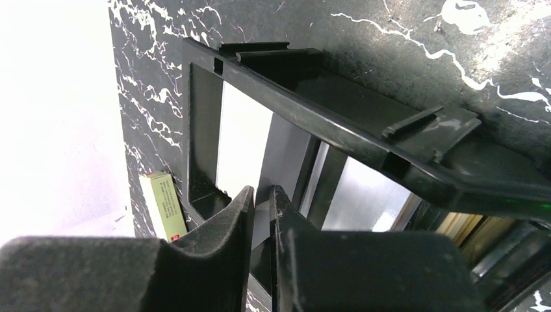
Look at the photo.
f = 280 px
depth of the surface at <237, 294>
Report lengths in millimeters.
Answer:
79 mm
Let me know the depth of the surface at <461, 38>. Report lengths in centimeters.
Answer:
12.5 cm
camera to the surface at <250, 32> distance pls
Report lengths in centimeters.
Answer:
21.7 cm
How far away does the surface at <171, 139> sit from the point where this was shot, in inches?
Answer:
15.0 in
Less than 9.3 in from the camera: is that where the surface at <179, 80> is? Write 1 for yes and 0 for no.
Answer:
0
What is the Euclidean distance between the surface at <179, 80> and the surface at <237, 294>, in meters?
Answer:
0.291 m
